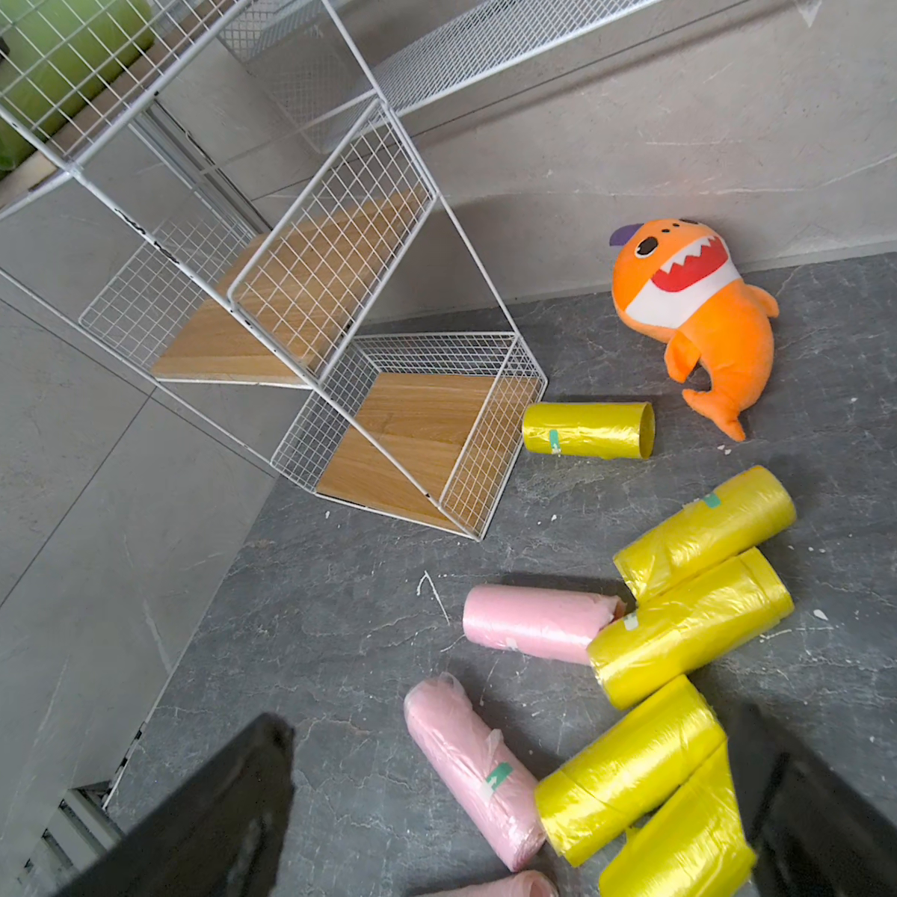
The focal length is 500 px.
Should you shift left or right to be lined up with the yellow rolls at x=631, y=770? Right.
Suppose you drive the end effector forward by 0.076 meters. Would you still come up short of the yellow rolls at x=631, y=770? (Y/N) Y.
